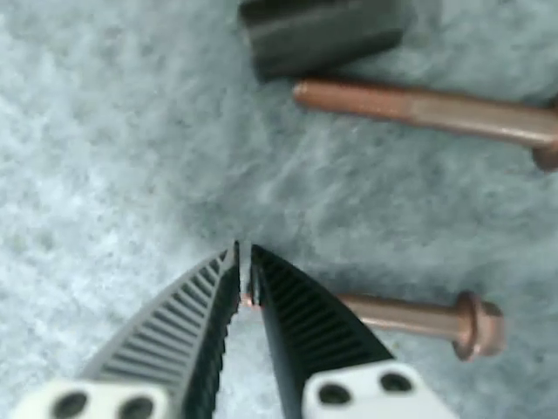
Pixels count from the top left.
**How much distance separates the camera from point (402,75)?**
4.4 inches

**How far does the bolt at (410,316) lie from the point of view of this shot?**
5.0 inches

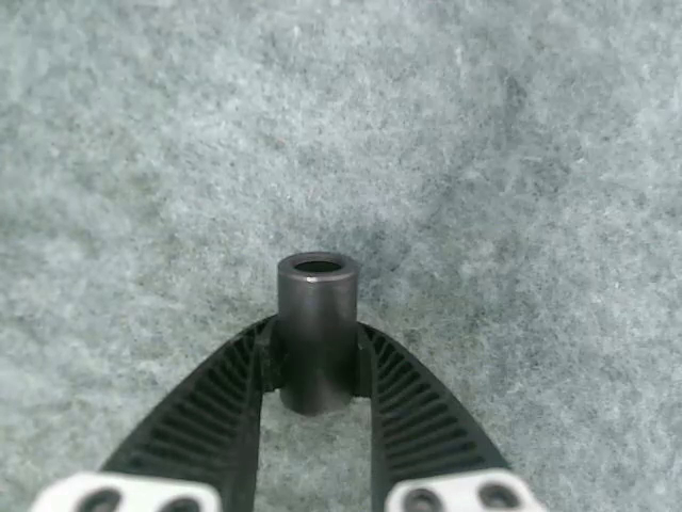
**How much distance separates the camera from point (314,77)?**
5.5 inches

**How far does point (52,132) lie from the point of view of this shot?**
4.9 inches

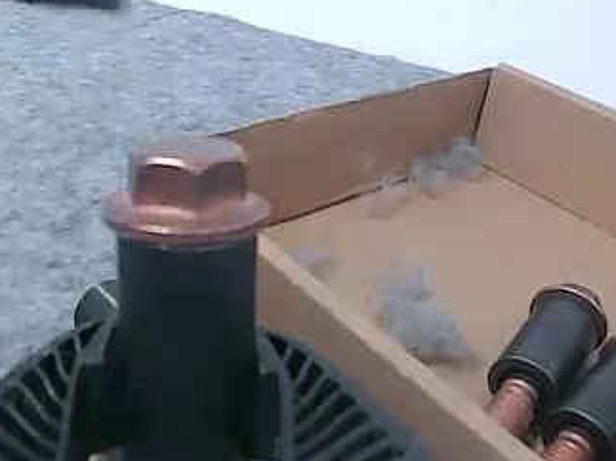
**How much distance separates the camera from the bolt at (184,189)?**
4.2 inches

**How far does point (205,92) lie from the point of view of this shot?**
15.8 inches

